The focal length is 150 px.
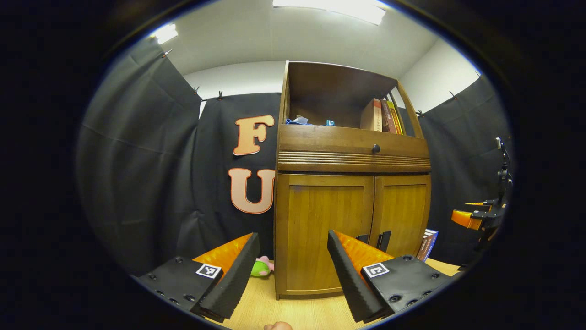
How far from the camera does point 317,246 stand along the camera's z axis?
0.361m

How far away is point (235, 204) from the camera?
0.911 m

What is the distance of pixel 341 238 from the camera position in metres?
0.123

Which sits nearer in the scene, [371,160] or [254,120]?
[371,160]

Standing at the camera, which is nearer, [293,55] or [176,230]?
[176,230]

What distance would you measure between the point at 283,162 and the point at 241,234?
32.18 inches

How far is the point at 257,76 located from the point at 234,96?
17.68 inches

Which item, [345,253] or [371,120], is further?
[371,120]

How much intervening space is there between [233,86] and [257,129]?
77.3cm

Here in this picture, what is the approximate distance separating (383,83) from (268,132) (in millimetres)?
844

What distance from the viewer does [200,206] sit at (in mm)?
796

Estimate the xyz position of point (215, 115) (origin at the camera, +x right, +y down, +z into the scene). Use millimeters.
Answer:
(-644, -487, 1041)

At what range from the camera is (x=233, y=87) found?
1225mm

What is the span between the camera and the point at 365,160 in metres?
0.398

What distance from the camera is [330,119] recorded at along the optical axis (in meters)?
0.858

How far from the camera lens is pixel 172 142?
0.645 metres

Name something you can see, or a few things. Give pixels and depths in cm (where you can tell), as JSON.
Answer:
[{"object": "green plush toy", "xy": [261, 267], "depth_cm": 56.9}, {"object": "book", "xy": [426, 244]}, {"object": "round knob", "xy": [375, 148], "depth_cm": 39.0}, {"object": "wooden shoe cabinet", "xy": [352, 158], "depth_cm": 40.0}]

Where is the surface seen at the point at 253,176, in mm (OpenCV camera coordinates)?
(-253, 69, 930)
